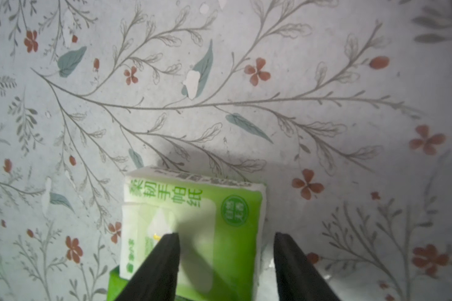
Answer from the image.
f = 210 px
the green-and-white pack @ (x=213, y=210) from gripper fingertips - 1.8 centimetres.
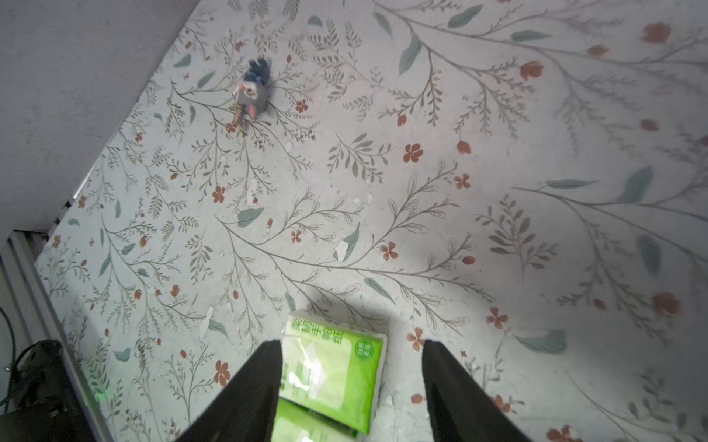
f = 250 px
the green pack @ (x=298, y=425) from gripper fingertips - 11.1 centimetres.
